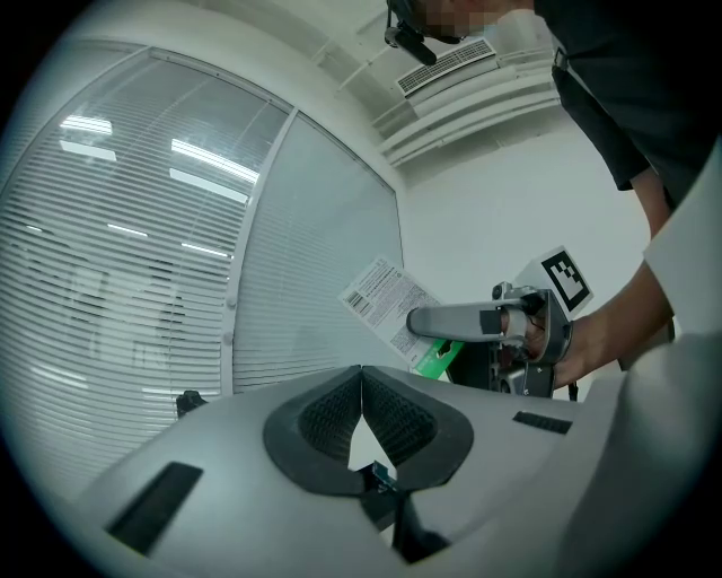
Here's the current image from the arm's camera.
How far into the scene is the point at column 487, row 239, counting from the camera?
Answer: 1.151 m
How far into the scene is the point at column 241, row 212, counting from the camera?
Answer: 0.514 m
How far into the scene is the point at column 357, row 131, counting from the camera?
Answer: 1.291 m
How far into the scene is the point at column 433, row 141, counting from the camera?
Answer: 1.335 m
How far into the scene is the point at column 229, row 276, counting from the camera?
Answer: 0.458 m
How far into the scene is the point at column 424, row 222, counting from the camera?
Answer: 1.547 m
